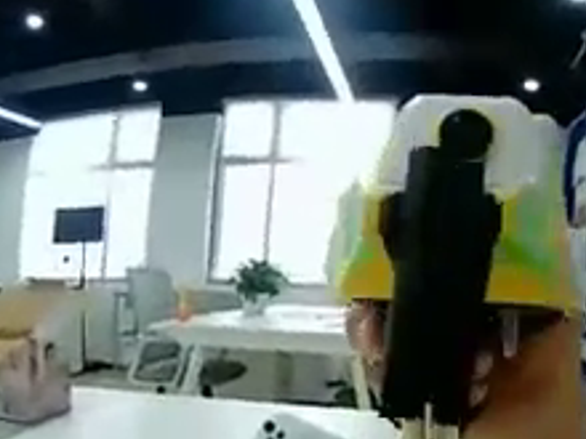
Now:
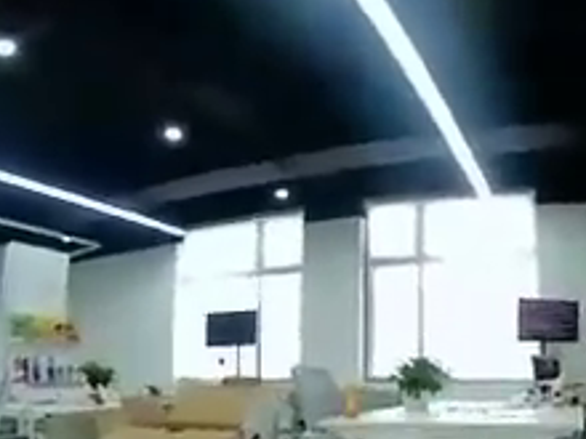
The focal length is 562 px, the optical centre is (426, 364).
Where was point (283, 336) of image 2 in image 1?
[130, 233]
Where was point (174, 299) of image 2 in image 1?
[25, 194]
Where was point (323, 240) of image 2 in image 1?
[178, 136]
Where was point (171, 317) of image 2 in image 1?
[21, 213]
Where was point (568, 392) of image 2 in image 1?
hidden
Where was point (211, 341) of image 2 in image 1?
[58, 238]
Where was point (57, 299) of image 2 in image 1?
out of view
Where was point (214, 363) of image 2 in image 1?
[59, 261]
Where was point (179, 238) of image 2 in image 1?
[35, 130]
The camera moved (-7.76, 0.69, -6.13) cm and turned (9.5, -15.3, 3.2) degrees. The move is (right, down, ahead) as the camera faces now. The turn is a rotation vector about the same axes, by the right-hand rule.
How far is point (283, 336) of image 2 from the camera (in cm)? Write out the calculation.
Same point in image 1: (130, 233)
Lens distortion: too large to triangulate
Depth by eye ≈ 553.7 cm
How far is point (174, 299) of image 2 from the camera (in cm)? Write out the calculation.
Same point in image 1: (25, 194)
Lens distortion: too large to triangulate
Depth by eye ≈ 584.8 cm
